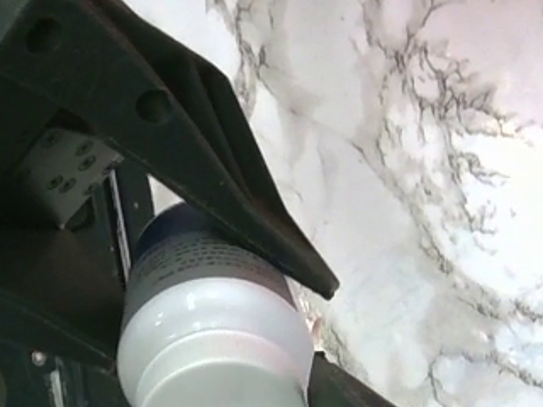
the white pill bottle at 214,348 left/right of gripper ... right
sideways move to the white cap at 221,399 (mm; use signs: + is right) ... +14
